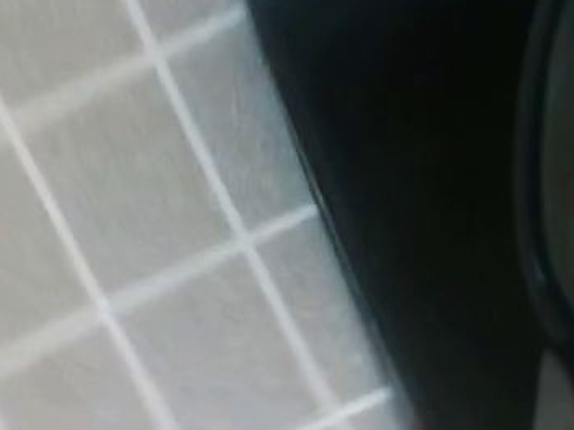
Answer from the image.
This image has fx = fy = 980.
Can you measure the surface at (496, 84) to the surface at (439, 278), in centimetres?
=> 5.0 centimetres
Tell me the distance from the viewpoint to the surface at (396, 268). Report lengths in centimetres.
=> 24.9 centimetres
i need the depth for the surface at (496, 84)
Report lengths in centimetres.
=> 23.8 centimetres
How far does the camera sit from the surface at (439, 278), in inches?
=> 9.7 inches
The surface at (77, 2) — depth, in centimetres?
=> 25.3 centimetres
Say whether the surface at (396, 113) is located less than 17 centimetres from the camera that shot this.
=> no
